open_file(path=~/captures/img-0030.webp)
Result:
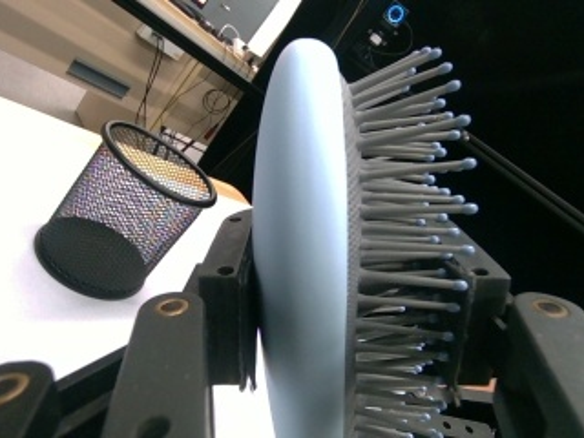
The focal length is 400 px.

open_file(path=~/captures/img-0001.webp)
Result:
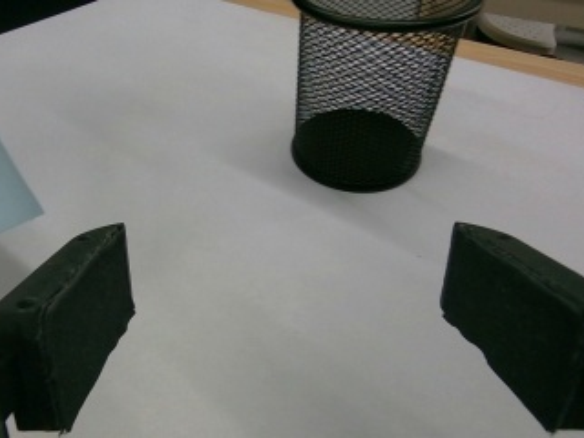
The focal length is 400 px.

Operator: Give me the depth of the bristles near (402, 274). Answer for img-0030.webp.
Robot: 0.09 m or so.
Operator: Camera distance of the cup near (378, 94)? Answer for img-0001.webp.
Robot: The cup near (378, 94) sits about 0.20 m away.
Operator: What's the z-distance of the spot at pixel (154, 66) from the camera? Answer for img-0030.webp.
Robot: Estimated at 1.47 m.
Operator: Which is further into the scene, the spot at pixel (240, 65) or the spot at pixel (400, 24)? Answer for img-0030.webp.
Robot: The more distant is the spot at pixel (240, 65).
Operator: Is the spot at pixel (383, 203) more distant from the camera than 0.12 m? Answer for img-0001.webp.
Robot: Yes.
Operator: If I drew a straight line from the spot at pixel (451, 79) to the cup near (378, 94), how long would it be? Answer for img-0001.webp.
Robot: Approximately 0.18 m.
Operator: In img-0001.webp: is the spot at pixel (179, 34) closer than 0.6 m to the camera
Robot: Yes.
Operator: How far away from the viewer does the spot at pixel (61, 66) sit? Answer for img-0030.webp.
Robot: It's roughly 1.32 m from the lens.
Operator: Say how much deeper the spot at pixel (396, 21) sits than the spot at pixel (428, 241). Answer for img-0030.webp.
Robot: It's 1.34 m deeper.
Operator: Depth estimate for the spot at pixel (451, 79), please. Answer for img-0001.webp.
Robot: I'd say 0.34 m.
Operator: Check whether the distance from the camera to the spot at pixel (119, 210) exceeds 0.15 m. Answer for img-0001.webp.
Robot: Yes.
